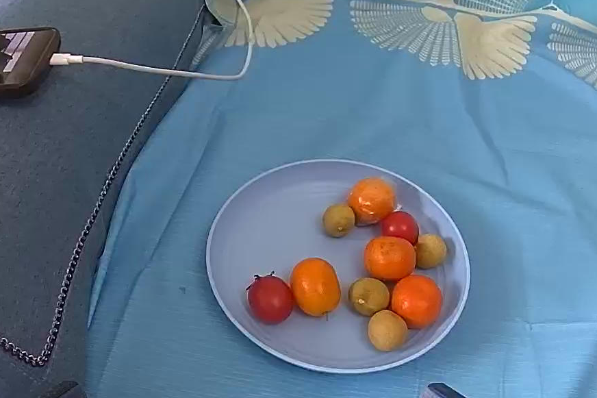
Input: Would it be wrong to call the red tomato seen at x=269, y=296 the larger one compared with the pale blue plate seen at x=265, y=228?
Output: yes
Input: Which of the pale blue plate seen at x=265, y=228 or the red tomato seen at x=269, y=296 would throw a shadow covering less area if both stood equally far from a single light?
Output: the red tomato
